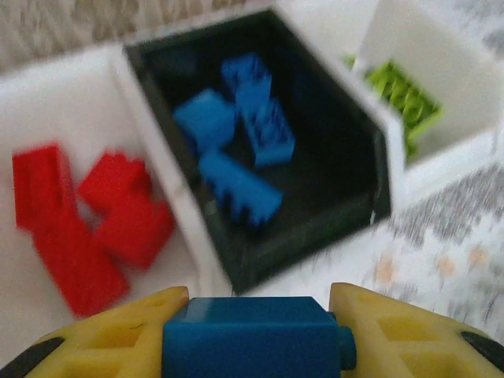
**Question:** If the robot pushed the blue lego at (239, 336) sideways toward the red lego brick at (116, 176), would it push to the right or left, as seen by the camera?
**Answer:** Left.

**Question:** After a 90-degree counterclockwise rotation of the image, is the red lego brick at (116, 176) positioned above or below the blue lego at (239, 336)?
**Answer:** Below.

